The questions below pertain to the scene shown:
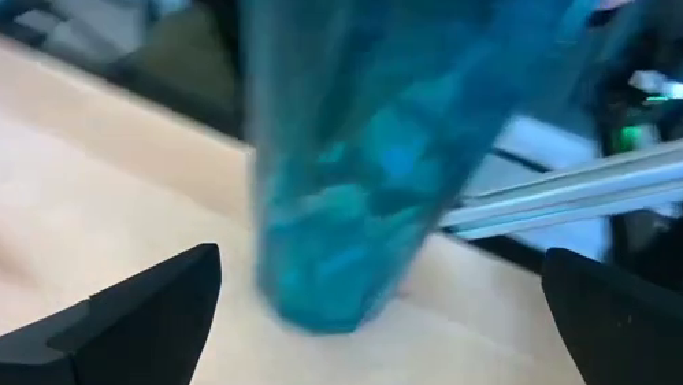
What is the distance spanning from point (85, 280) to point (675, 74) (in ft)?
1.53

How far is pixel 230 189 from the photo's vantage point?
0.26 m

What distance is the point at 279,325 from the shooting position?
201 millimetres

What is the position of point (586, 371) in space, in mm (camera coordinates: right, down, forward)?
(51, 37, 91)

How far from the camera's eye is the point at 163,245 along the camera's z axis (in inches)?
8.67

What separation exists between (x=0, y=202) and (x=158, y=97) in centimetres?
12.3

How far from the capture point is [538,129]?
40.0cm

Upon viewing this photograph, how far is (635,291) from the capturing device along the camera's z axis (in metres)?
0.08

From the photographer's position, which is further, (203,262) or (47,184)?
(47,184)

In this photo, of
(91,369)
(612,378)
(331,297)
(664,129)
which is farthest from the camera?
(664,129)

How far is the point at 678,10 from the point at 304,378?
1.296 feet

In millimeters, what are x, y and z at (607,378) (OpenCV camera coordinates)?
(52, 36, 84)

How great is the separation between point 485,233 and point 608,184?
66 mm

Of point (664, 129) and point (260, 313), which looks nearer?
point (260, 313)

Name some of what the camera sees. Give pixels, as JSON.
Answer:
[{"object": "teal cup", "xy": [362, 148]}]

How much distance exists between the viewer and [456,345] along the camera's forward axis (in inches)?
8.31

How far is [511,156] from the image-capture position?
355 mm

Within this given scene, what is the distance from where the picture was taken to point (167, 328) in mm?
82
